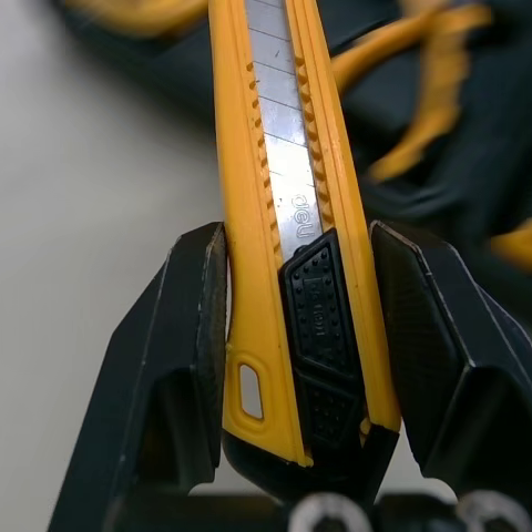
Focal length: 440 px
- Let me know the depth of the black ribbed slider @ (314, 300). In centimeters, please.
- approx. 9.1cm
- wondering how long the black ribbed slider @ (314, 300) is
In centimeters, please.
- approx. 4.2cm
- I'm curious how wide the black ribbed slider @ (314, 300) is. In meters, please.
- approx. 0.013m
